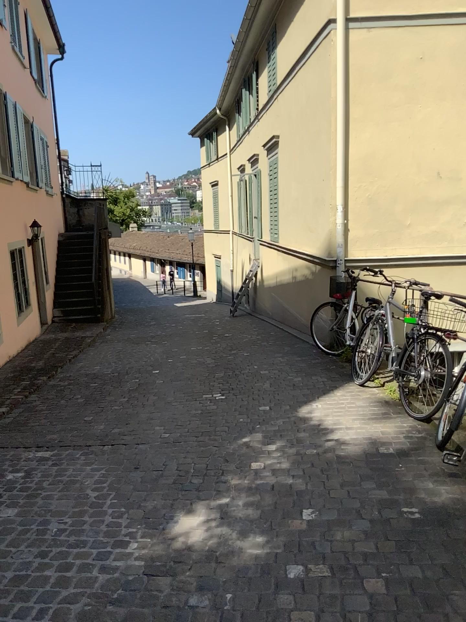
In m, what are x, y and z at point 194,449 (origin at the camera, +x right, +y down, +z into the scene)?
(-0.29, 1.02, 3.77)

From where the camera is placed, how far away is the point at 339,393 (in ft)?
16.3

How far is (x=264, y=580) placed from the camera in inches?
87.3

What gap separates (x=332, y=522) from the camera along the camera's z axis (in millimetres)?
2650

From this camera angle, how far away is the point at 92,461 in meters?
3.66

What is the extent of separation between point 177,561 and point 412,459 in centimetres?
172

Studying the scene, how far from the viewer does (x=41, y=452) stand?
3.92 m

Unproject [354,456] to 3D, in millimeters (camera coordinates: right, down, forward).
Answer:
(802, 982, 3445)

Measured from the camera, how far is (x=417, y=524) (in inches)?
102

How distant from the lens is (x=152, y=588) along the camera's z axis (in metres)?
2.21

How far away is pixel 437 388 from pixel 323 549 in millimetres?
2420

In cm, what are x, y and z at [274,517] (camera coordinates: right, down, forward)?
(21, 110, 274)

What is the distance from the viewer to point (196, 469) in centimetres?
342

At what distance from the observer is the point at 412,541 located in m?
2.44

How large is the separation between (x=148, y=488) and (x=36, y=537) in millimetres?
700

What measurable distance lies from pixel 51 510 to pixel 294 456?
1.56 metres
